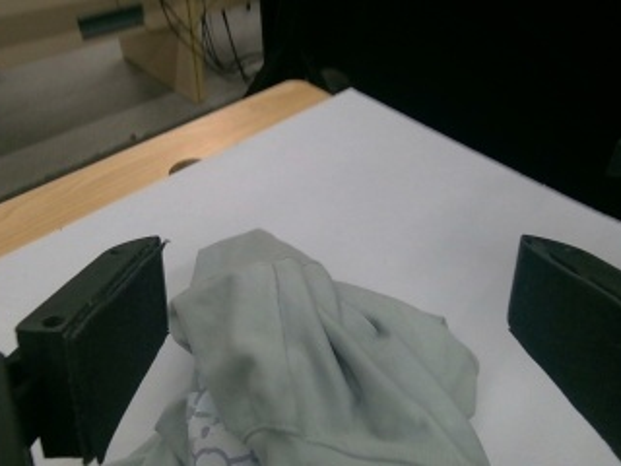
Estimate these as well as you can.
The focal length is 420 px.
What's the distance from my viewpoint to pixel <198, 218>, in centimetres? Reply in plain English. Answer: The camera is separated from pixel <198, 218> by 38.8 centimetres.
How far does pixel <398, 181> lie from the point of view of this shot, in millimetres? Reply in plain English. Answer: The z-distance from the camera to pixel <398, 181> is 448 millimetres.
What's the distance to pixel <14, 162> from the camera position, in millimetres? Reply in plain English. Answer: The depth of pixel <14, 162> is 1323 millimetres.
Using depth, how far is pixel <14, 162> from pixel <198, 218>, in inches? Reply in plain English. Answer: Between pixel <14, 162> and pixel <198, 218>, the distance is 50.7 inches.
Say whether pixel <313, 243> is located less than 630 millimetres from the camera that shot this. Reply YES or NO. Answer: YES.
